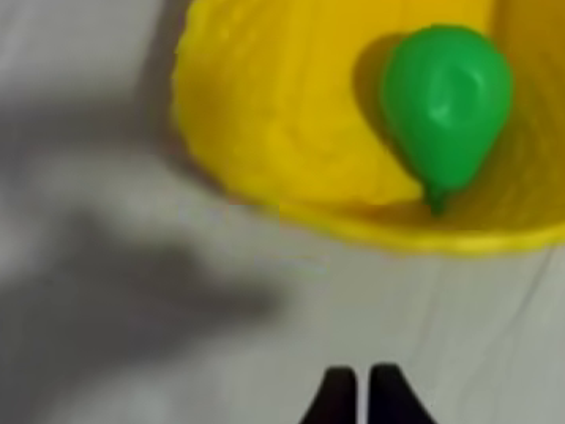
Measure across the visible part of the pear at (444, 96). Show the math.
True size ~ 7.8 cm
Edges: (406, 37), (485, 160)
Apparent size = sqrt((485 - 406)**2 + (160 - 37)**2) = 146 px
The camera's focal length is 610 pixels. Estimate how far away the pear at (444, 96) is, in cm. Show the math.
Distance from the camera = focal length * true size / apparent size = 610 * 7.8 / 146 = 32.6 cm
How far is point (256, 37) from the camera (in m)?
0.294
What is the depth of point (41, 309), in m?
0.310
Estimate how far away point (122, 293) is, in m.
0.317
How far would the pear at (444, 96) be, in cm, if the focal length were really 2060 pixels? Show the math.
Distance from the camera = focal length * true size / apparent size = 2060 * 7.8 / 146 = 110.1 cm
